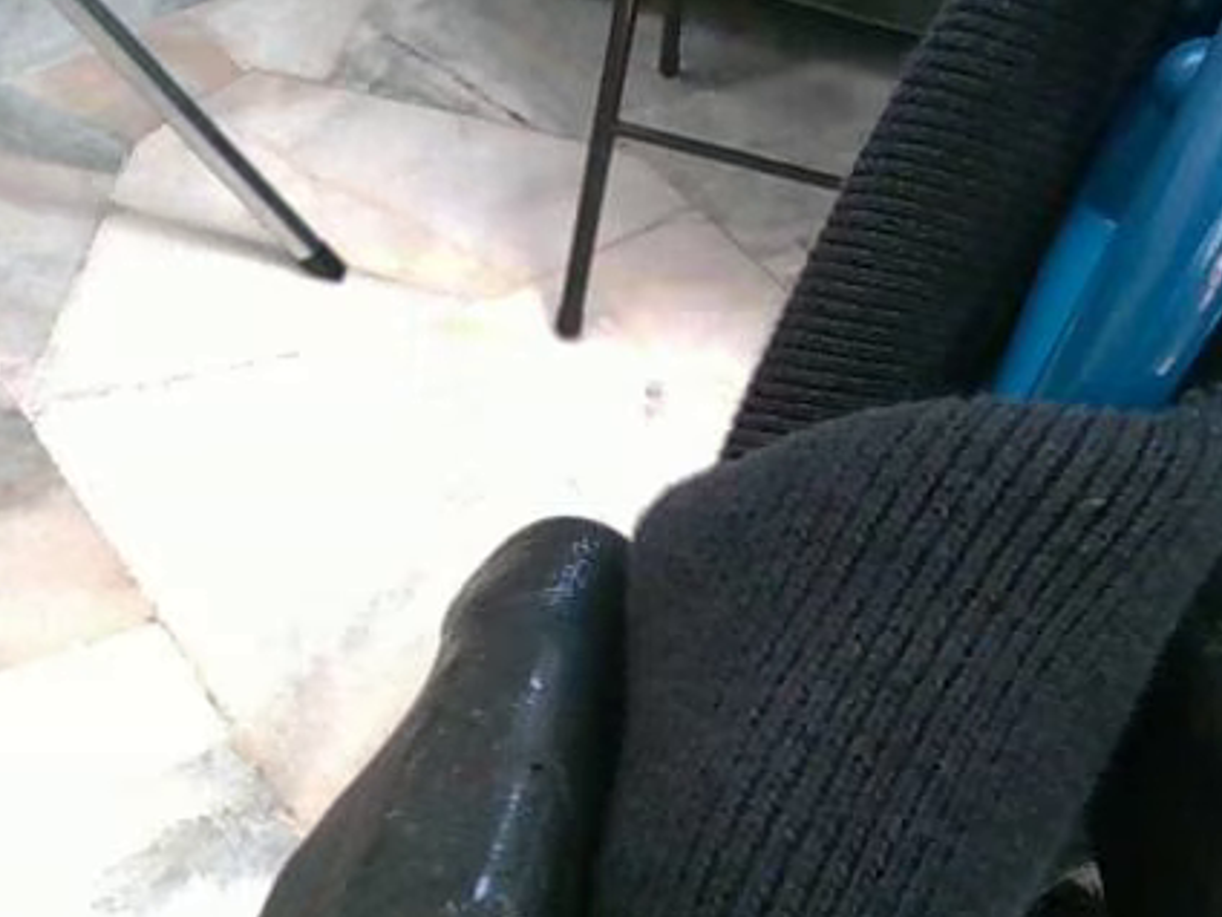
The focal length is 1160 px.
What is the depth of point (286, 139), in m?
1.094
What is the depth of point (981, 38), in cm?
8.1
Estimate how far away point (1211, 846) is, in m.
0.066
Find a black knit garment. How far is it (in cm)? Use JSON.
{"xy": [906, 615], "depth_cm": 6.3}
